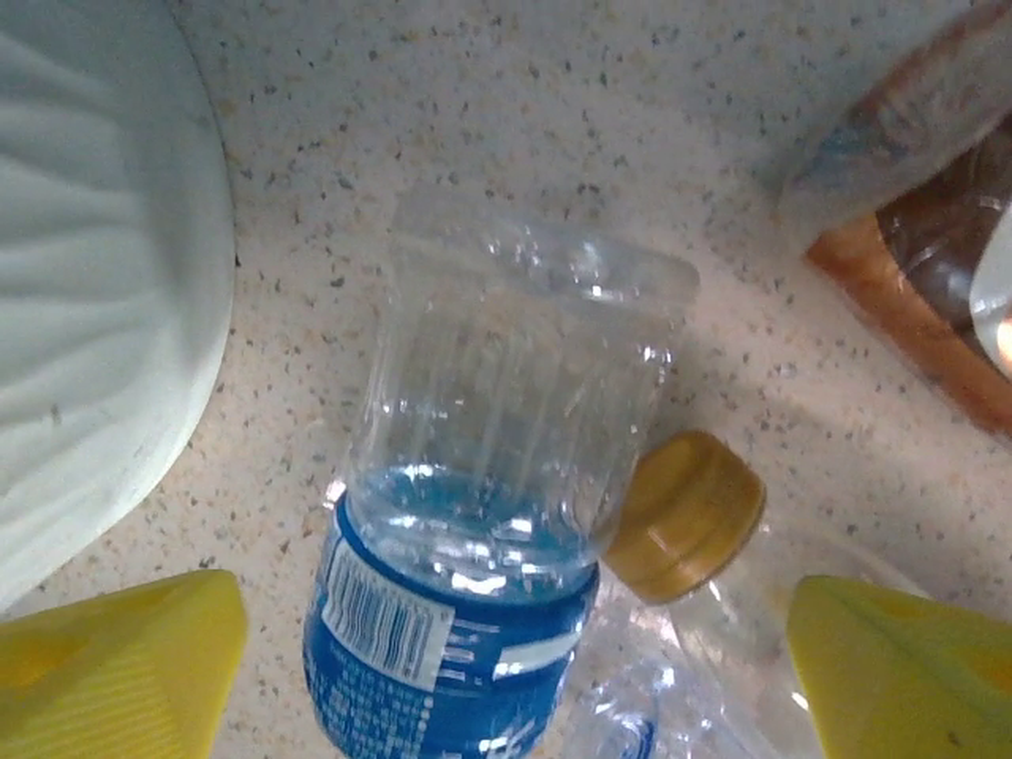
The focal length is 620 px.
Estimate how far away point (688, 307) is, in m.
0.161
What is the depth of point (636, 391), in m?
0.166
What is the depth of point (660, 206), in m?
0.156
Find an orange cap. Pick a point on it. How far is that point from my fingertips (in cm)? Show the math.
Where the fingertips would meet: pixel (514, 604), depth ≈ 9.3 cm
Orange cap: pixel (693, 498), depth ≈ 13.1 cm
Ahead = object depth - fingertip depth = 13.1 - 9.3 = 3.8 cm
Right of the fingertips ≈ 3.9 cm
Down from the fingertips ≈ -0.9 cm
Total distance = √(ahead² + right² + down²) = √(3.8² + 3.9² + (-0.9)²) = 5.5 cm
